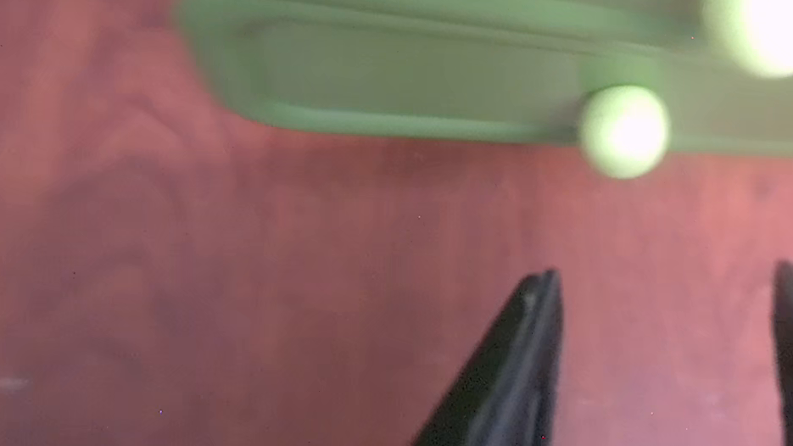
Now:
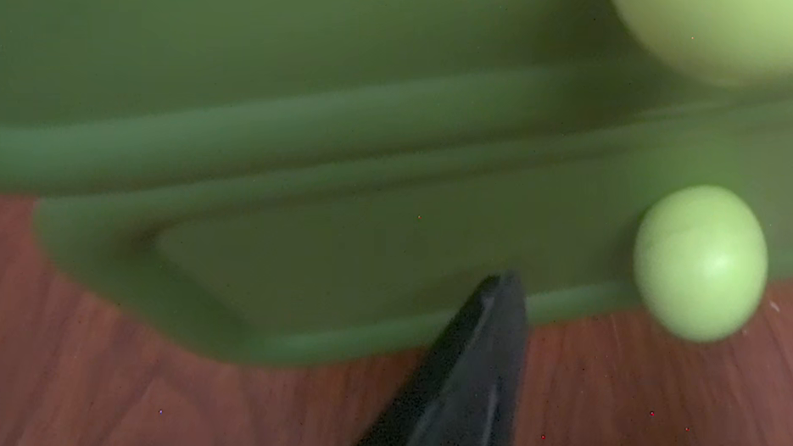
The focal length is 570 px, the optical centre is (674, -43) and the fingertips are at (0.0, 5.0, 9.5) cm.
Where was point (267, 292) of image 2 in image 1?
[319, 80]
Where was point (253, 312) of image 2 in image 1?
[285, 88]
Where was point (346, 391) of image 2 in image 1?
[315, 154]
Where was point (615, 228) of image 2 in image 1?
[569, 97]
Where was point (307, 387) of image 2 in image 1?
[280, 144]
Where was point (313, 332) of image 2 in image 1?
[320, 110]
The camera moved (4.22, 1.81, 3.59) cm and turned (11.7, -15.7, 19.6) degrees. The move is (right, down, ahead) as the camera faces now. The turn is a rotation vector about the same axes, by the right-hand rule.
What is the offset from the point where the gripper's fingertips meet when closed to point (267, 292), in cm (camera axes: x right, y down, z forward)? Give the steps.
Match in image 1: (319, 80)
Lens distortion: small
Without the rotation = (319, 80) rotated by (-11.7, 15.7, -19.6) degrees = (563, 272)
Parallax in x = 563 - 267 = 296 px
Pixels from centre = 563 - 674 = -111 px
Depth = (focal length × move right - pixels from centre × move ahead) / parallax = (570 × 4.22 - (-111) × 3.59) / 296 = (2405.4 - (-398.49)) / 296 = 2803.89 / 296 = 9.5 cm
Right of the camera ≈ -6.8 cm
Down from the camera ≈ 5.2 cm
Offset = (right, down, depth) - fingertips = (-6.8, 5.2, 9.5) - (0.0, 5.0, 9.5) = (-6.8, 0.2, 0.0) cm
Would closing now pinch that exact spot? no
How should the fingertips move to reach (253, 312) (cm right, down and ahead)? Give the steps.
Match in image 1: (285, 88)
Lens distortion: small
Without the rotation = (285, 88) rotated by (-11.7, 15.7, -19.6) degrees = (537, 288)
Parallax in x = 537 - 253 = 284 px
Pixels from centre = 537 - 674 = -137 px
Depth = (focal length × move right - pixels from centre × move ahead) / parallax = (570 × 4.22 - (-137) × 3.59) / 284 = (2405.4 - (-491.83)) / 284 = 2897.23 / 284 = 10.2 cm
Right of the camera ≈ -7.6 cm
Down from the camera ≈ 6.0 cm
Offset = (right, down, depth) - fingertips = (-7.6, 6.0, 10.2) - (0.0, 5.0, 9.5) = (-7.6, 1.0, 0.7) cm
Would closing now pinch that exact spot? no
